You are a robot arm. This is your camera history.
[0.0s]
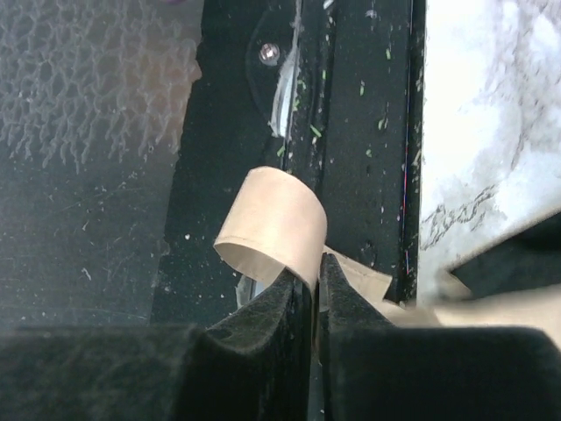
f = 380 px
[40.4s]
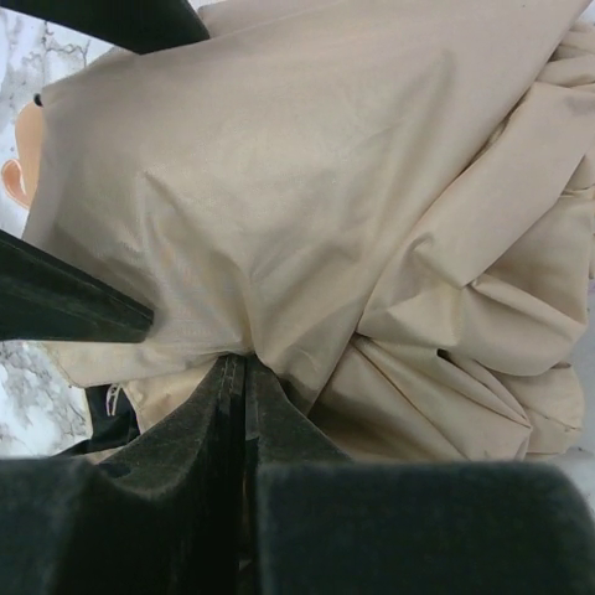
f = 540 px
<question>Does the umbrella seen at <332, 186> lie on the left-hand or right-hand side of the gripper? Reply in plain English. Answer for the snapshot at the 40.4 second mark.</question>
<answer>I'm going with right.</answer>
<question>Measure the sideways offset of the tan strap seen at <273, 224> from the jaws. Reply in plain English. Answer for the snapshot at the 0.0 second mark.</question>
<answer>1.4 cm to the left, approximately.</answer>
